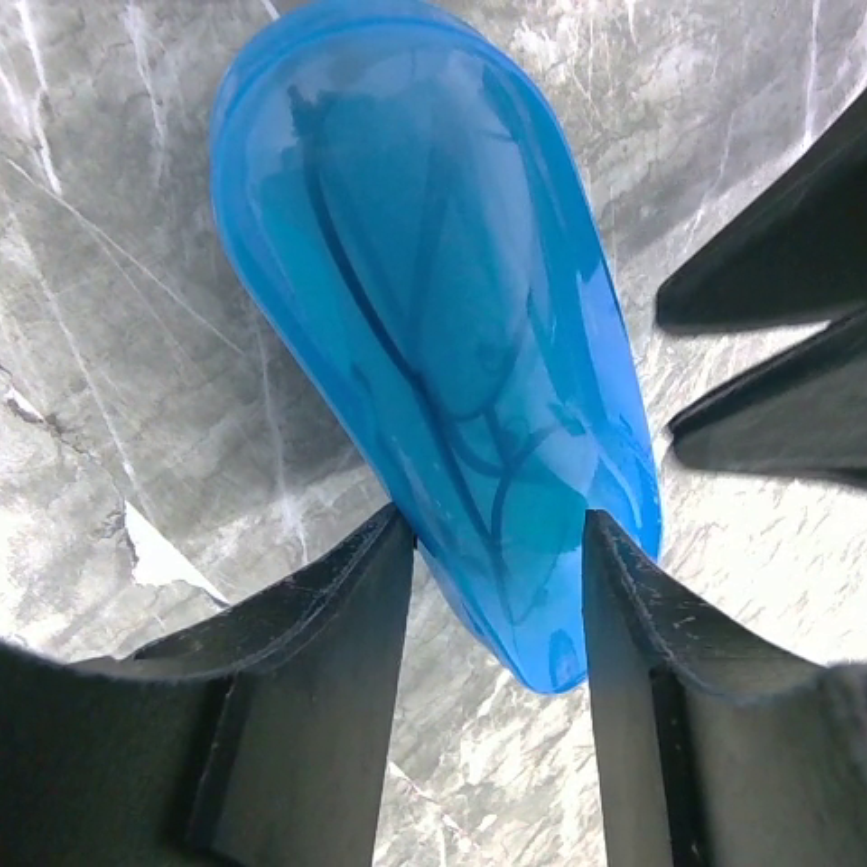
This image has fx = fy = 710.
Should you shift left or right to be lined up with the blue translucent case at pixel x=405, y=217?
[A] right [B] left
[B] left

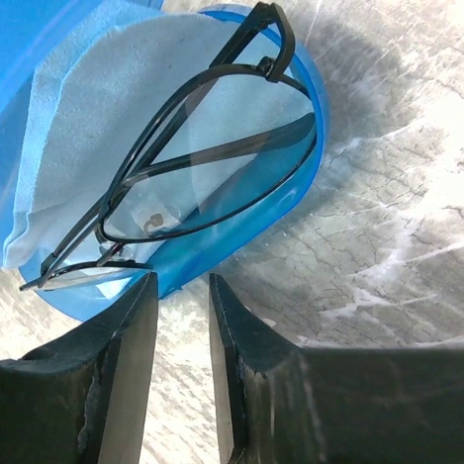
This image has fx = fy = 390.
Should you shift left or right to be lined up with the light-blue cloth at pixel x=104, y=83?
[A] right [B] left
[B] left

